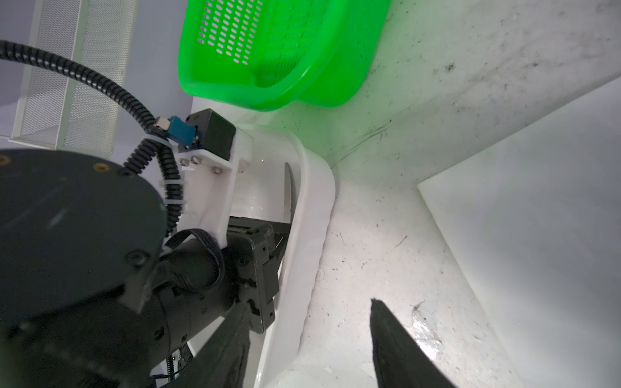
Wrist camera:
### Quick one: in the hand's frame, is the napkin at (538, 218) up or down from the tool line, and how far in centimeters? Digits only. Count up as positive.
+1.4

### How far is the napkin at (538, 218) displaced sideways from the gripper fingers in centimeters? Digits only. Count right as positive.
+13.9

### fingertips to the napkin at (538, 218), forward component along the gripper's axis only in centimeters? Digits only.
4.5

